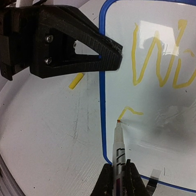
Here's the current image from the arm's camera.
Operator: If I want the fingers aimed exactly at the white marker @ [118, 143], how do I shift them without going forward?
Robot: 0.1 inches to the left, 0.6 inches up
Operator: How far ahead of your fingertips is the board @ [187, 131], counting only the way the gripper faces?
Robot: 1.2 inches
Operator: Which way must you shift to be aligned with the board @ [187, 131]: left or right?
Robot: Right
